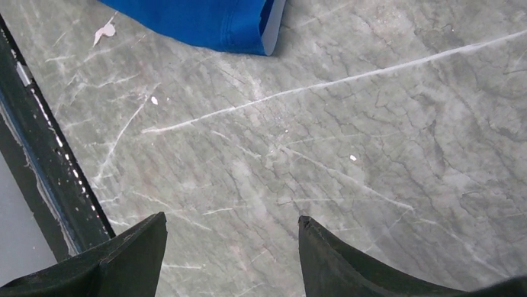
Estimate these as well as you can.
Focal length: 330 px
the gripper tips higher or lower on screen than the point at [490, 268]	higher
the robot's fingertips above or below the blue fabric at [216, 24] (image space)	below
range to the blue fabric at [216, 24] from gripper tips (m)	0.142
